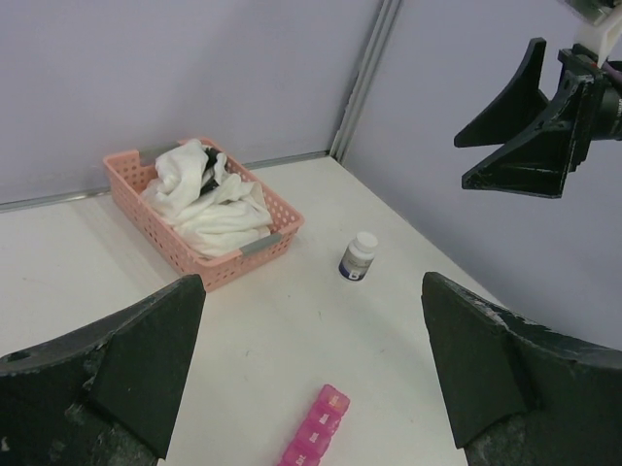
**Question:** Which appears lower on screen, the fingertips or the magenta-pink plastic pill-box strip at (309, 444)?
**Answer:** the magenta-pink plastic pill-box strip at (309, 444)

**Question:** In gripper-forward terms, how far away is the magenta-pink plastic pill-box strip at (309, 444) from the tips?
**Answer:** 0.3 in

